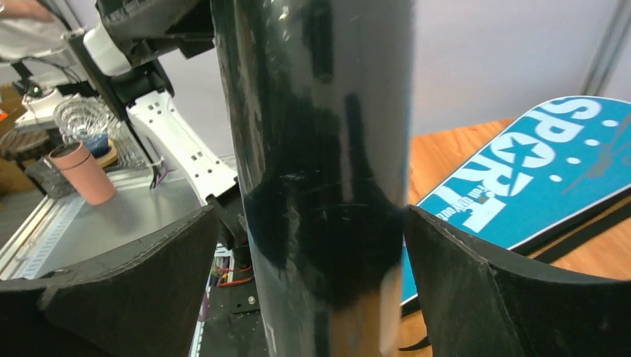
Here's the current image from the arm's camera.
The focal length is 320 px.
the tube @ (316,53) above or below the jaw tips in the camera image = above
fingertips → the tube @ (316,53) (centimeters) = 8
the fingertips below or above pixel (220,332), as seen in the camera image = above
